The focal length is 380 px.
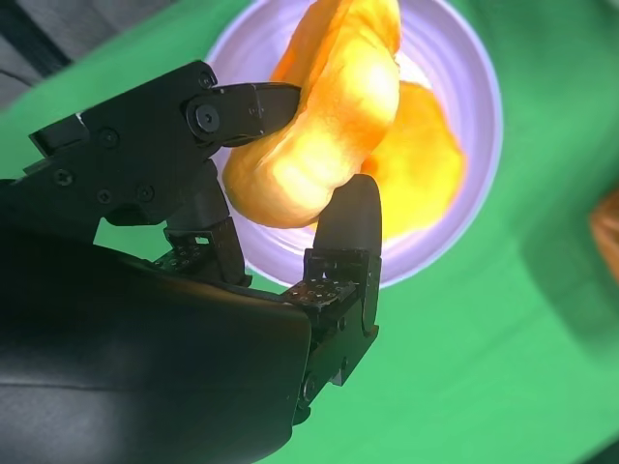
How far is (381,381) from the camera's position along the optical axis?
0.325 meters

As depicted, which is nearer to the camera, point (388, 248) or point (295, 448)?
point (388, 248)

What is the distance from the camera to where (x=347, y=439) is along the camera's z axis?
1.131 ft

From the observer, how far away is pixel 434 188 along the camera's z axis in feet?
0.791

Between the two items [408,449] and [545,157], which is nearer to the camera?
[545,157]

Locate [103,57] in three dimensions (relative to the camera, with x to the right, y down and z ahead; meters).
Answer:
(-0.123, -0.102, 0.217)

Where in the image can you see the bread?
[329,116]

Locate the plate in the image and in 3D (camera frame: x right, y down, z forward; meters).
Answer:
[464,68], at (0.094, -0.102, 0.233)

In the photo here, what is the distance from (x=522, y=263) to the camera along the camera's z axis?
302mm

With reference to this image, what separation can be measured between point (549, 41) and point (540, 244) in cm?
14.8

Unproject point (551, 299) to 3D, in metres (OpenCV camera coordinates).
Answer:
(0.203, 0.058, 0.318)

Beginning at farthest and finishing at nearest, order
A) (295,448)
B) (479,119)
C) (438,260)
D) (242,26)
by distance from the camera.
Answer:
(295,448), (438,260), (479,119), (242,26)

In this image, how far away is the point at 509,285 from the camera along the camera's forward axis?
308 mm

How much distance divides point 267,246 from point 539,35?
9.02 inches

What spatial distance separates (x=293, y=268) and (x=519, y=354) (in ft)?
0.738

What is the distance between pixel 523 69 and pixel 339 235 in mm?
220

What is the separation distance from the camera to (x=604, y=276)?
31.7cm

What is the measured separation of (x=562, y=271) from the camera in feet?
1.015

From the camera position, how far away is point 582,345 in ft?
1.118

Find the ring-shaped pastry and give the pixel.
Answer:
(348,92)
